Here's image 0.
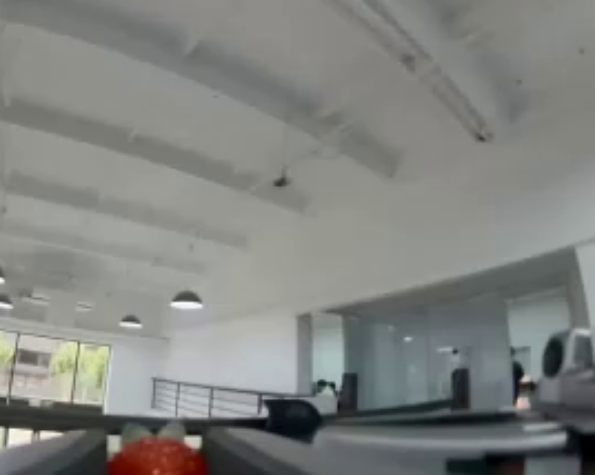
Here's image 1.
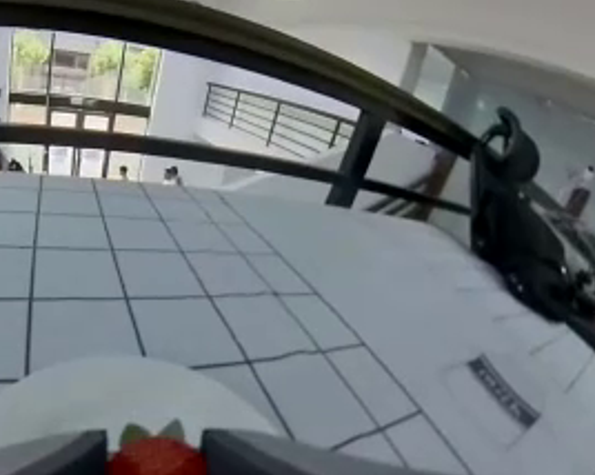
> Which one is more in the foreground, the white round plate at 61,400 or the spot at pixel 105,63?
The white round plate at 61,400.
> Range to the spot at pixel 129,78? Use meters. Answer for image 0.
About 2.67 m.
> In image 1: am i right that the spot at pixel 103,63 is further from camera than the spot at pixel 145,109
No.
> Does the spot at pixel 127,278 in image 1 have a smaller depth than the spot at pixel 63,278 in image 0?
Yes.
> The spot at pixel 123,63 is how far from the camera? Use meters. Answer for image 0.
About 2.49 m.
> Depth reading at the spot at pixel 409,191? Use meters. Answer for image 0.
About 4.34 m.
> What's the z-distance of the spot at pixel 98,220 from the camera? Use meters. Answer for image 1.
About 0.28 m.
